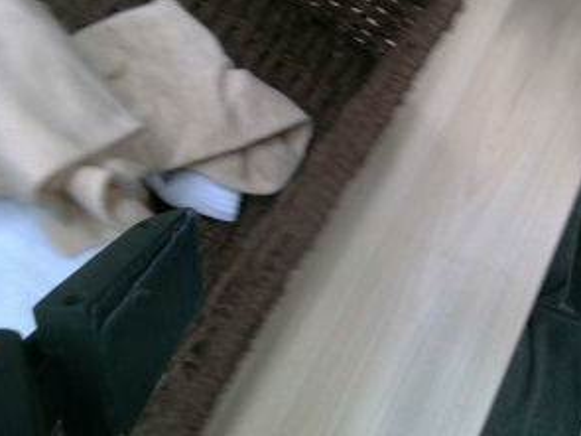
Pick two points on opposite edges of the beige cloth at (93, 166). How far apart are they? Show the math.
Physical size ≈ 11.7 cm
Opposite edges: (76, 251), (126, 11)
Apparent size = √((126 − 76)² + (251 − 11)²) = 245 px
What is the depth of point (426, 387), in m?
0.245
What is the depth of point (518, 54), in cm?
30.7
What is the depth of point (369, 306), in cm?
24.5
